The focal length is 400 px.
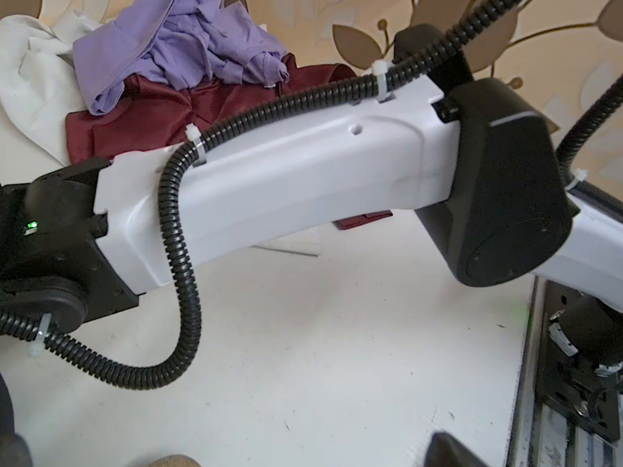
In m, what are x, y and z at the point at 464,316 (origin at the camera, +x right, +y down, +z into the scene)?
(0.162, 0.086, 0.485)

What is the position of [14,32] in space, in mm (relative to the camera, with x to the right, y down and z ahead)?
(-408, -261, 470)

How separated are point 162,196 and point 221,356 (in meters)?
0.218

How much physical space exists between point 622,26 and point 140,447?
755mm

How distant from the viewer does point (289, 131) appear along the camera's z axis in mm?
178

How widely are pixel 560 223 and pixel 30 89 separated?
57.9cm

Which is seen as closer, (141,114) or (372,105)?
(372,105)

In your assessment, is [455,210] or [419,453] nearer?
[455,210]

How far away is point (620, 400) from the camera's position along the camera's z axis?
0.471m

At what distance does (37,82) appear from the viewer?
471 mm

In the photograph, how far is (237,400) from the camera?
1.064 ft

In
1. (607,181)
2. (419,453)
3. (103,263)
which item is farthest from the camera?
(607,181)

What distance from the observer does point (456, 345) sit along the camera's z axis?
0.452 m

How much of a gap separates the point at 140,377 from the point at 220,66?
49.6 centimetres

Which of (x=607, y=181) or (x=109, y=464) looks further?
(x=607, y=181)

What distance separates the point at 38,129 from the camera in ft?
1.451

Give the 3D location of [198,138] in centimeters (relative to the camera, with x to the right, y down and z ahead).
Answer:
(-5.2, -4.0, 17.3)

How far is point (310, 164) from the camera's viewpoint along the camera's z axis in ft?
0.583

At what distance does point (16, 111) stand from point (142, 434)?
1.350ft

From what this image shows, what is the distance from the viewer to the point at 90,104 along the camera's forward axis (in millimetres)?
456

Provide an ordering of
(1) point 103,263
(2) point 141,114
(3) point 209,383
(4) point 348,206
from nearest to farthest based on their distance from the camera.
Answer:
1. (1) point 103,263
2. (4) point 348,206
3. (3) point 209,383
4. (2) point 141,114

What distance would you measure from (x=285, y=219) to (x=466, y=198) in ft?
0.266

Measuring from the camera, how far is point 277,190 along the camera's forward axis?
0.181 m
